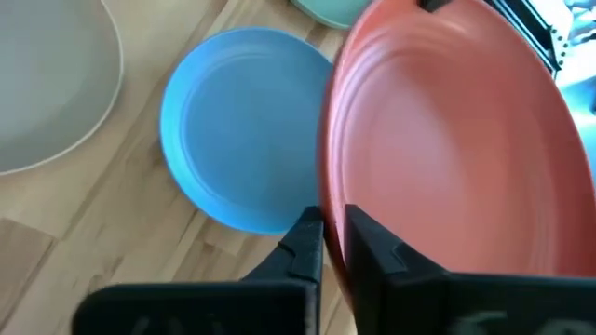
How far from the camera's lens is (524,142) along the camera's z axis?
0.190 meters

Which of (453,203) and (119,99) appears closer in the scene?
(453,203)

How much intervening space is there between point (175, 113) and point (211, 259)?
13.9cm

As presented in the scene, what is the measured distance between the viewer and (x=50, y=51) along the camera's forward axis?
0.788 ft

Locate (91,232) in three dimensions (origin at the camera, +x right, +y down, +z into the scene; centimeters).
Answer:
(-17.5, 5.2, 24.7)

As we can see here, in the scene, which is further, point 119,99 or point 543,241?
point 119,99

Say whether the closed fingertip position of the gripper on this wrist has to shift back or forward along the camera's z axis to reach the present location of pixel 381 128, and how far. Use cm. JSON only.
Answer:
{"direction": "forward", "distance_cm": 4.2}

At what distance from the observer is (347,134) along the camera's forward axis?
138 millimetres

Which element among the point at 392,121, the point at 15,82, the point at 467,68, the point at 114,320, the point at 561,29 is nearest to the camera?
the point at 114,320

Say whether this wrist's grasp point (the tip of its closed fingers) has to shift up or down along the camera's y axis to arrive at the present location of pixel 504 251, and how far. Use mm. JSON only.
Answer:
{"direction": "down", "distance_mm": 30}

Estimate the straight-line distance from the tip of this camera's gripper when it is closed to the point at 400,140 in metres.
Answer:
0.070

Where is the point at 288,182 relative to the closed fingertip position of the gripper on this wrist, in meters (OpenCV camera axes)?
(-0.027, -0.004, 0.210)

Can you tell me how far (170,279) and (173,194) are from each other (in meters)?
0.077

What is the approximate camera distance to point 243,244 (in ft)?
0.989

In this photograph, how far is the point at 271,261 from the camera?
6.6 centimetres

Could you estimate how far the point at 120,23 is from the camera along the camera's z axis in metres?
0.265

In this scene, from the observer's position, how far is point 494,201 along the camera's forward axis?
183 millimetres

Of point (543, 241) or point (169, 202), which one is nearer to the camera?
point (543, 241)

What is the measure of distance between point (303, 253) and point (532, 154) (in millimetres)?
192

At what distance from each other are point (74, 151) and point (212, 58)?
14.0 cm

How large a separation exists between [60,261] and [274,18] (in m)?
0.302

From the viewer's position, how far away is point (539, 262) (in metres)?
0.178

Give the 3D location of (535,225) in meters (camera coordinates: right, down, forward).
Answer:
(0.143, 0.035, 0.185)

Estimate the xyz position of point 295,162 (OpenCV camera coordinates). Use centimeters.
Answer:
(-0.8, -0.7, 32.4)

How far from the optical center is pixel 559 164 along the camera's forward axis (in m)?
0.188

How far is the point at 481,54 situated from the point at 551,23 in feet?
1.832

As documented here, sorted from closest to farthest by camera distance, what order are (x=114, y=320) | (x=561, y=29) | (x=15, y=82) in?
1. (x=114, y=320)
2. (x=15, y=82)
3. (x=561, y=29)
